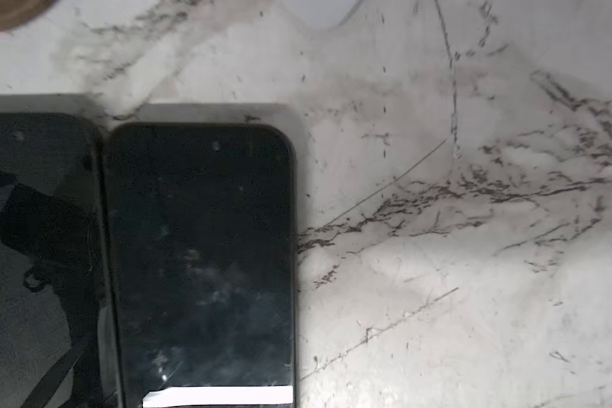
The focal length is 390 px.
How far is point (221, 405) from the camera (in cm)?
16.0
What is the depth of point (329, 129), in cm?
14.9
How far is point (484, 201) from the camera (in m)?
0.152
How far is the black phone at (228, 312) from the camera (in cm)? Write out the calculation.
Actual size ≈ 7.1 cm
Endpoints: (115, 313), (294, 312)
Size in the image = √((294 - 115)² + (313 - 312)²) = 179 px
Distance from the camera = focal length × actual size / size in the image = 390 × 7.1 / 179 = 15.5 cm
